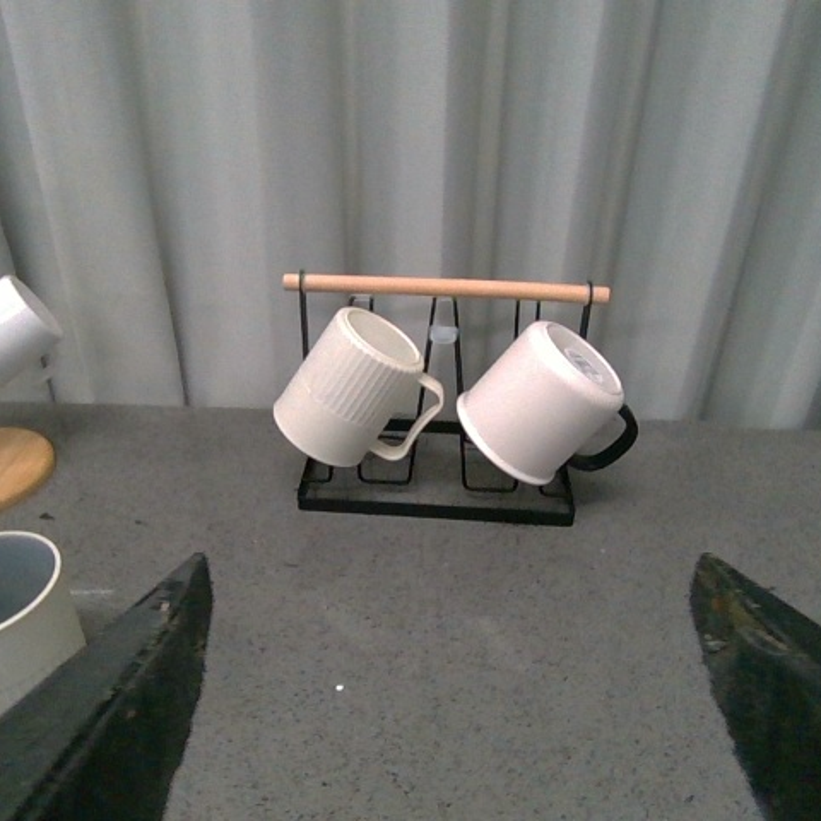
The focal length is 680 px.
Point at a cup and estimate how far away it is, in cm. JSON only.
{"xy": [360, 372], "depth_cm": 48.0}
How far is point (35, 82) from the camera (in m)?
0.530
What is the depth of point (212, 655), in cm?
43.5
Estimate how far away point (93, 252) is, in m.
0.616
